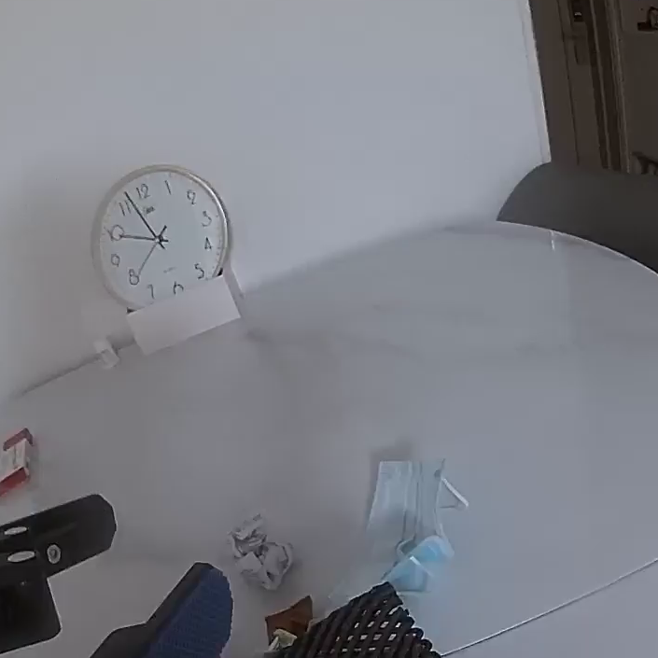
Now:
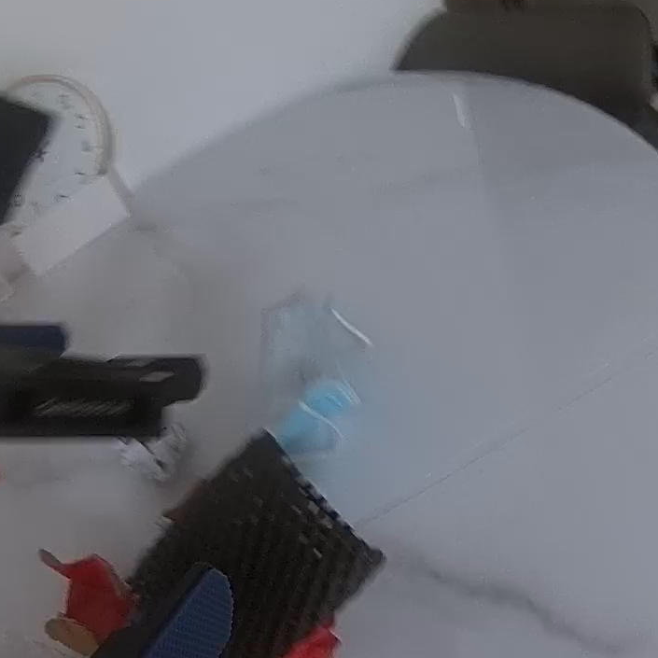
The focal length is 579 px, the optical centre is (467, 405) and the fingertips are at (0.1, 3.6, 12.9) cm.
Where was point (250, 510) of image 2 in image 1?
[368, 643]
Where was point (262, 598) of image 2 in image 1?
out of view
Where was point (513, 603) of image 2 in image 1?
out of view
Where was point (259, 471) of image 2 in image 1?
[379, 614]
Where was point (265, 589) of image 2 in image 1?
out of view
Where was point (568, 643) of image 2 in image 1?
out of view
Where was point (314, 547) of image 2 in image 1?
out of view
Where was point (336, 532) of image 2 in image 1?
out of view
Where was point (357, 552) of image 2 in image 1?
out of view
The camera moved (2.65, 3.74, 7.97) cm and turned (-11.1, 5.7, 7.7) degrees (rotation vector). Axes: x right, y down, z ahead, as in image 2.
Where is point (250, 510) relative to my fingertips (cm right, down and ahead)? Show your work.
In image 1: (368, 643)
Lens distortion: too large to triangulate
Depth ≈ 25.6 cm
Right of the camera ≈ -10.2 cm
Down from the camera ≈ 4.9 cm
Offset = (right, down, depth) - fingertips = (-10.2, 4.9, 25.6) - (0.1, 3.6, 12.9) = (-10.3, 1.3, 12.7) cm
Between the fingers? no
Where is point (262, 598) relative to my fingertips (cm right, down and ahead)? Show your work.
In image 1: out of view, so can't triangulate
Depth ≈ 23.4 cm
Right of the camera ≈ -9.0 cm
Down from the camera ≈ 8.5 cm
Offset = (right, down, depth) - fingertips = (-9.0, 8.5, 23.4) - (0.1, 3.6, 12.9) = (-9.1, 4.9, 10.5) cm
Between the fingers? no
